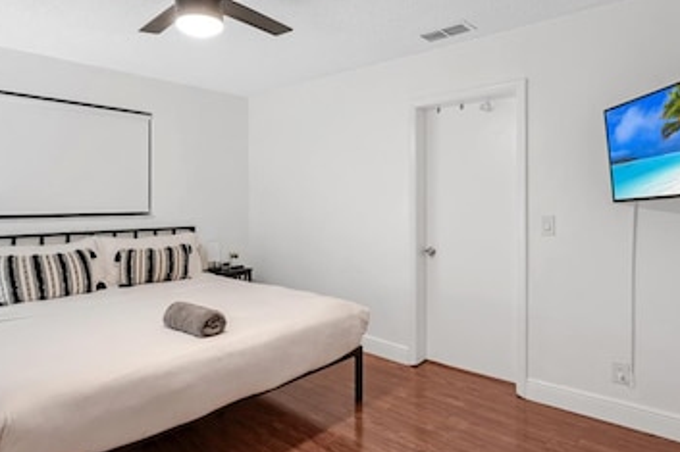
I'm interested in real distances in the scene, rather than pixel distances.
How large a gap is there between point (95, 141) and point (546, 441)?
4003 millimetres

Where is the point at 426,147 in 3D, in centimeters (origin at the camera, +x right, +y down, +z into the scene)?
(70, -68, 396)

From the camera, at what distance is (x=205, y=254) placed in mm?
4392

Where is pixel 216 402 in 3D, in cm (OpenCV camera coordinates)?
(-62, 86, 224)

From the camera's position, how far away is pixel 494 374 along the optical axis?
3747 mm

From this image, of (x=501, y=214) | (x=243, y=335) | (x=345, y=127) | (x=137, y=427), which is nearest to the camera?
(x=137, y=427)

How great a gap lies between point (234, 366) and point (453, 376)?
6.94 feet

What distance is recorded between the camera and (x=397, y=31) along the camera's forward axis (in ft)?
10.8

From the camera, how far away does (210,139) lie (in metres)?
4.79

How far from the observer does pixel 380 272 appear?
417 cm

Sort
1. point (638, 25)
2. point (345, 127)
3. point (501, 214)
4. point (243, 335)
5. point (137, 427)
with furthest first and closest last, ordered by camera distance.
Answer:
point (345, 127)
point (501, 214)
point (638, 25)
point (243, 335)
point (137, 427)

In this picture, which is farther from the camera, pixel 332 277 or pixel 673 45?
pixel 332 277

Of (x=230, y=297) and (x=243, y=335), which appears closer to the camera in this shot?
(x=243, y=335)

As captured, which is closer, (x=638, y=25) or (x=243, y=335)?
(x=243, y=335)

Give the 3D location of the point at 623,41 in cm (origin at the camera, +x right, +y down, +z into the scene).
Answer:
(170, -114, 295)

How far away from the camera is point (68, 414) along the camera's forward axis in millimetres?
1664

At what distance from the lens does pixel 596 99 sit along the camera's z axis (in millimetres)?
3057

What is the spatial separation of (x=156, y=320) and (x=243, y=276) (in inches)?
87.0

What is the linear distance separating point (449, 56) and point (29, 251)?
3.49m

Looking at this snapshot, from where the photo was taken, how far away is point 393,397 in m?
3.34

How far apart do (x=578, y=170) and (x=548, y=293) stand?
848 mm

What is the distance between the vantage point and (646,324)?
2.97 meters

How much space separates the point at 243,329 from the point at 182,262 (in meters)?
1.68
